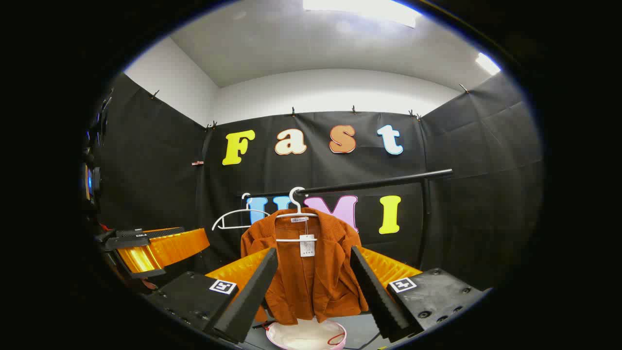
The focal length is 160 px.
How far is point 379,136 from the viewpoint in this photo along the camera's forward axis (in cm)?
108.1

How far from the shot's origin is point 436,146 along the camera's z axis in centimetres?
94.6

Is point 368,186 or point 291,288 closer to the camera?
point 368,186

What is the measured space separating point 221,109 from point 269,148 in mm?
1296

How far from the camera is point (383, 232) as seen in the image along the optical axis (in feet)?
2.944

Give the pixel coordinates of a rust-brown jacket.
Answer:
(311, 274)

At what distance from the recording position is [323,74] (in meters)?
1.671

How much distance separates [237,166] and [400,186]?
3.871 ft

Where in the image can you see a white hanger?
(299, 214)

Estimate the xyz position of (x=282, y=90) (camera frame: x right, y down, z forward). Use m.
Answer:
(-0.368, -1.245, 1.611)

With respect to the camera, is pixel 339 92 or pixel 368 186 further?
pixel 339 92

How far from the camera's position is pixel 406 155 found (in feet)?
3.393

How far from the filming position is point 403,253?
0.848 metres

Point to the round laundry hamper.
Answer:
(306,335)

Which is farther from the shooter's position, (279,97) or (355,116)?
(279,97)

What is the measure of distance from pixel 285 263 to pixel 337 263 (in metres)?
0.174

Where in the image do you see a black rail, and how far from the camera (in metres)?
[374,182], 0.329 metres

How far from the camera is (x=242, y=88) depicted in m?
1.676

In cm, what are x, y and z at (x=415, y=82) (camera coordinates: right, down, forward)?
(170.1, -180.5, 162.0)

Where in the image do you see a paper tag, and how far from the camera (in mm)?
(307, 245), 462 mm

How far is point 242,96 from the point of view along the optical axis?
1626mm

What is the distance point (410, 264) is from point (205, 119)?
8.940ft
